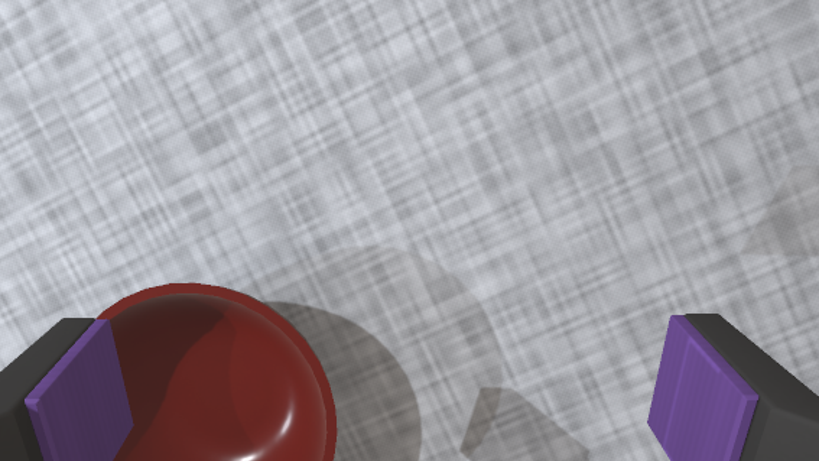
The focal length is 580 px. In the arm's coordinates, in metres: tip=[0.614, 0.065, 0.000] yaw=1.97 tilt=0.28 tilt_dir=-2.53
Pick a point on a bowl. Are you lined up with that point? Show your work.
Bowl: pixel (215, 409)
Going straight down, the gripper lands at: (404, 281)
Gap right in the picture ≈ -0.064 m
Gap up in the picture ≈ -0.043 m
Picture right, in the arm's axes = (cos(yaw), sin(yaw)) = (cos(1.97), sin(1.97)) = (-0.389, 0.921)
Picture up, in the arm's axes = (-sin(yaw), cos(yaw)) = (-0.921, -0.389)
Move = gap right × picture right + gap up × picture up = -0.064 × (-0.389, 0.921) + (-0.043) × (-0.921, -0.389) = (0.064, -0.042) m
Target = tip + move = (0.614, 0.065) + (0.064, -0.042) = (0.678, 0.023) m
Length of the move = √(0.064² + (-0.042)²) = 0.077 m
Lined up (within 0.02 m)? 0.077 ≥ 0.02, so no
